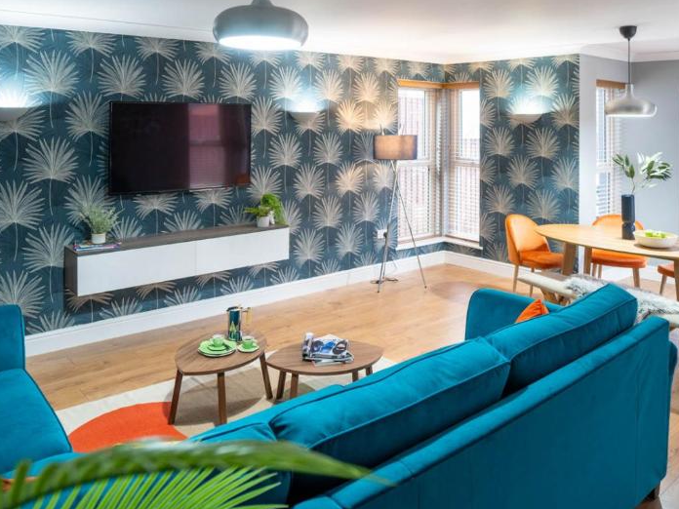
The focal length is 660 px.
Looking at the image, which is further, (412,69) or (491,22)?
(412,69)

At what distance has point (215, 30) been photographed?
2551mm

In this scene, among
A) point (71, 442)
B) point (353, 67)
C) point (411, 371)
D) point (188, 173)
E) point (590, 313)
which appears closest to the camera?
point (411, 371)

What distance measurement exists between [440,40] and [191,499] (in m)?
5.74

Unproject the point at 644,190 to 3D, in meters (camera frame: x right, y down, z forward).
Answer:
(3.31, -0.69, 7.24)

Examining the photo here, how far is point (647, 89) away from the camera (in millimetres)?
7058

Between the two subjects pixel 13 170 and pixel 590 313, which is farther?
pixel 13 170

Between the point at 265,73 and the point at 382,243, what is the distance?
2289 mm

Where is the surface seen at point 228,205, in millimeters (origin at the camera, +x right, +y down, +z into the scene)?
(-983, -436, 5813)

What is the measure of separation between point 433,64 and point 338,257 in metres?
2.49

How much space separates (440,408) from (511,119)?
18.9ft

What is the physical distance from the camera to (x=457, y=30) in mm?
5402

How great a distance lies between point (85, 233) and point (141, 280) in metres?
0.57

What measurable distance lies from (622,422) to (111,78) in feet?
13.9

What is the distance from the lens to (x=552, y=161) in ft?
22.2

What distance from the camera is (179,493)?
32.9 inches

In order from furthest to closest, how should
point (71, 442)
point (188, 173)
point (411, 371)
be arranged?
point (188, 173) > point (71, 442) > point (411, 371)

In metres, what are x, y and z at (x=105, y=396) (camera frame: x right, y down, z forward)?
(-1.46, 0.89, 4.06)

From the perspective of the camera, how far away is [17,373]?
3012mm

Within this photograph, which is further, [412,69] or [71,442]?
[412,69]

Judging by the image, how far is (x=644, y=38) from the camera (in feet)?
19.3

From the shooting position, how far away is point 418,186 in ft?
24.9

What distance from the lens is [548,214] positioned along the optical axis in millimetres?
6890
